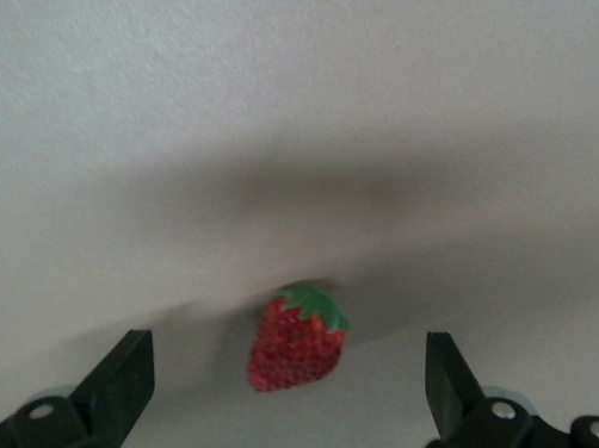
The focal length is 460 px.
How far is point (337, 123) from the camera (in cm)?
16.9
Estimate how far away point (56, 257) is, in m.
0.162
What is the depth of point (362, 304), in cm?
17.8
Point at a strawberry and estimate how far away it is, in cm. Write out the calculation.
Pixel: (301, 331)
Edges: (284, 388), (317, 288)
Size in pixels = √((317 - 284)² + (388 - 288)²) = 105 px
Real size ≈ 3.5 cm
Distance from the camera = focal length · real size / size in pixels = 460 · 3.5 / 105 = 15.3 cm
